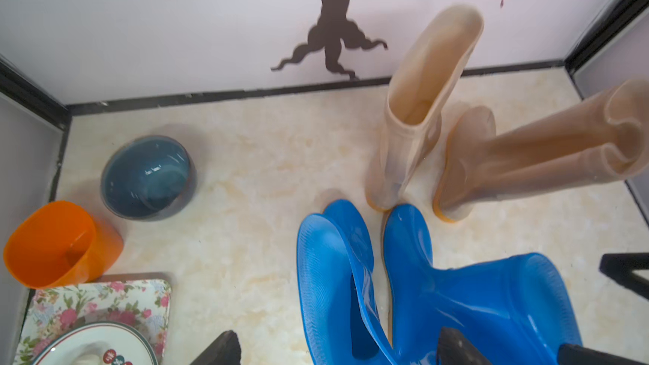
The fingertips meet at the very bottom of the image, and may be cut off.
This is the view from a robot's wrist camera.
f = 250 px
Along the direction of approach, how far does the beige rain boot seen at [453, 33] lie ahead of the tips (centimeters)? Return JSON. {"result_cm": 25.4}
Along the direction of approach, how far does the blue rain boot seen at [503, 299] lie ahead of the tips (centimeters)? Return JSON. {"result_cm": 8.1}
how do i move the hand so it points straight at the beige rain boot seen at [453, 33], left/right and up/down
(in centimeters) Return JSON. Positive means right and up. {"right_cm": 12.7, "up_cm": 11.9}
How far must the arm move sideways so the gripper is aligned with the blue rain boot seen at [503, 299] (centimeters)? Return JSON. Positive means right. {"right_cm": 13.1}
